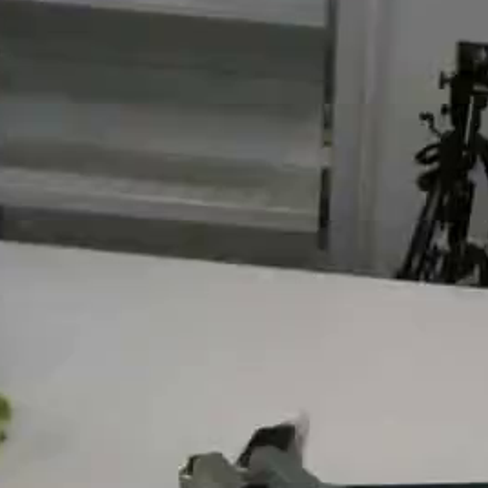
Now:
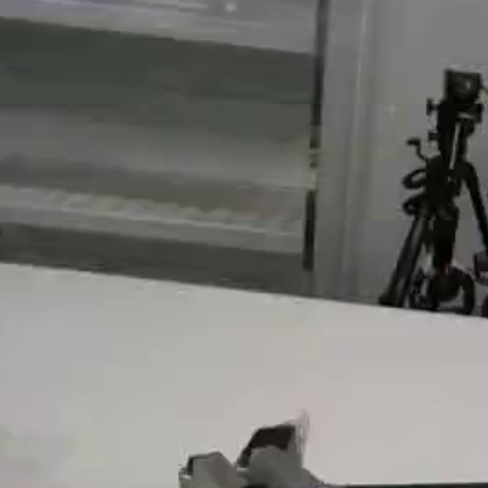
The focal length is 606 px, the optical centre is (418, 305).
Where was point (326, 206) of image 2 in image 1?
[340, 184]
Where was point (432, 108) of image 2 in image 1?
[445, 81]
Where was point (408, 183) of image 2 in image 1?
[422, 158]
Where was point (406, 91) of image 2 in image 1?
[418, 64]
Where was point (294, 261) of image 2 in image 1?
[308, 239]
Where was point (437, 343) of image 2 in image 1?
[456, 316]
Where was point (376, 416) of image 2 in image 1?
[396, 389]
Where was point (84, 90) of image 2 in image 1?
[93, 71]
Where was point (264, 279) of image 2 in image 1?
[278, 259]
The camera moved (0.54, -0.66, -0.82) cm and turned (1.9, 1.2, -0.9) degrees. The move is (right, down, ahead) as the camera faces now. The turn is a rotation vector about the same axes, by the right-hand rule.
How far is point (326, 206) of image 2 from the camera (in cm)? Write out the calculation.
Same point in image 1: (340, 184)
Lens distortion: small
With the camera's turn undone = (340, 184) rotated by (-1.9, -1.2, 0.9) degrees = (329, 203)
Shift in x = 329 − 326 = 3 px, too small to triangulate
Depth by eye ≈ 140.6 cm
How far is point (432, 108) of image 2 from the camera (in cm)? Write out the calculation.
Same point in image 1: (445, 81)
Lens distortion: small
With the camera's turn undone = (445, 81) rotated by (-1.9, -1.2, 0.9) degrees = (435, 104)
Shift in y = 104 − 108 = -4 px, too small to triangulate
Depth by eye ≈ 122.3 cm
